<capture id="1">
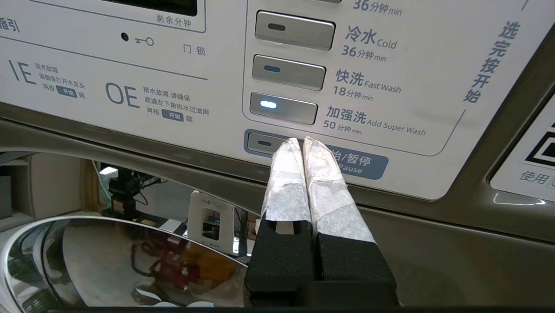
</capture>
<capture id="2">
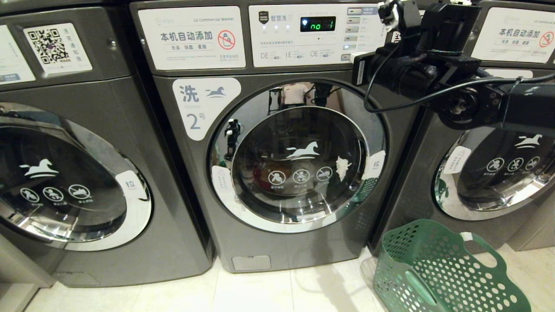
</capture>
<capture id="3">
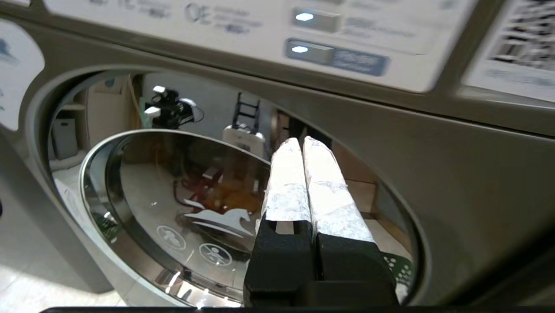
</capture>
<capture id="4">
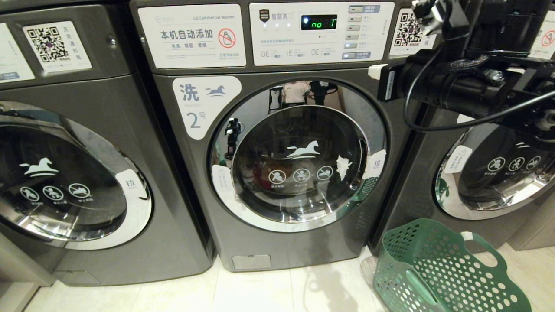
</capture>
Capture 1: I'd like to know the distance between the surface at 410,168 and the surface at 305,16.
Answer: around 7.8 centimetres
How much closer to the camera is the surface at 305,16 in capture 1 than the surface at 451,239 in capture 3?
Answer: 17.8 centimetres
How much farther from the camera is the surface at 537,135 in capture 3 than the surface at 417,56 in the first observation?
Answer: 9.2 centimetres
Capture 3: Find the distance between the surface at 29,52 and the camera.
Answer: around 26.1 centimetres
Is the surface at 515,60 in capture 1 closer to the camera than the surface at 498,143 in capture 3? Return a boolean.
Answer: true
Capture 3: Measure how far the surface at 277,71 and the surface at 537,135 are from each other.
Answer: around 18.5 centimetres
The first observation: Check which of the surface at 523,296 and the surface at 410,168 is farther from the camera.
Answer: the surface at 523,296
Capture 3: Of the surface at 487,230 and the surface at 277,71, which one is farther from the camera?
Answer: the surface at 487,230
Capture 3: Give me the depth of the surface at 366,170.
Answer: around 24.8 centimetres
